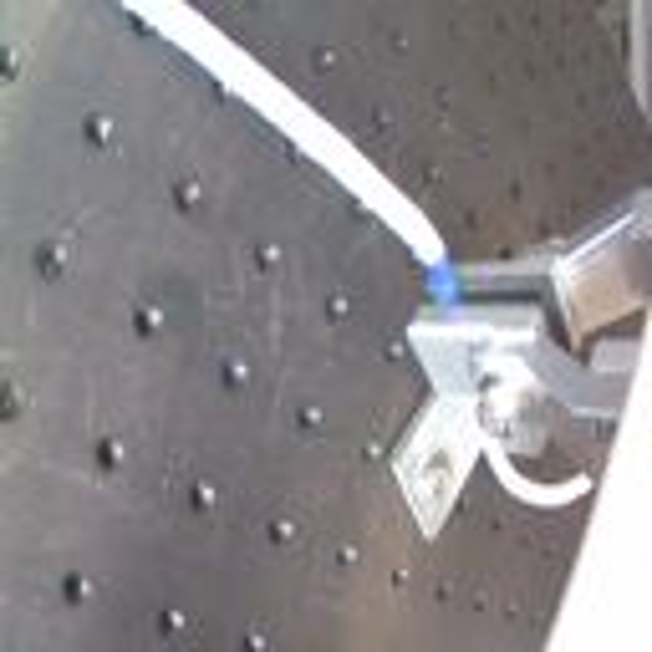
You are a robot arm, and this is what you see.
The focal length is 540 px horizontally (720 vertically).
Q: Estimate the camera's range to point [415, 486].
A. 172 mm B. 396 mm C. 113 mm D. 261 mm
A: A. 172 mm
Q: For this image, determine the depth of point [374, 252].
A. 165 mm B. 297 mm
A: A. 165 mm
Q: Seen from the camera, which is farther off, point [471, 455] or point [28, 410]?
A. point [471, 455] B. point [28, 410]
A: A. point [471, 455]
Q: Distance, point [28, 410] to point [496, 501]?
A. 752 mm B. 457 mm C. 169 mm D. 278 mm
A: C. 169 mm
